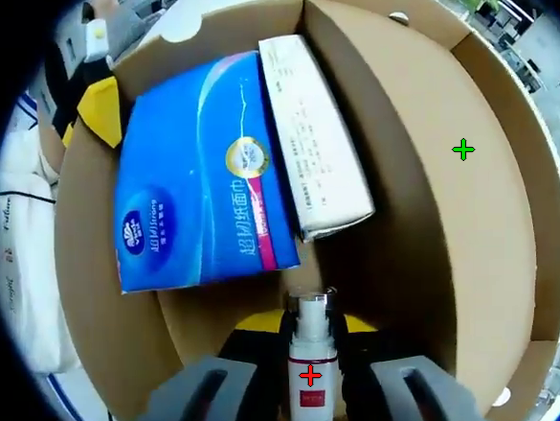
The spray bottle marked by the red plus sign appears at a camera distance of 8.7cm.
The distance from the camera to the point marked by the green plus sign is 4.8cm.
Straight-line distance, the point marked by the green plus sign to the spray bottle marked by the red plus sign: 13.5cm.
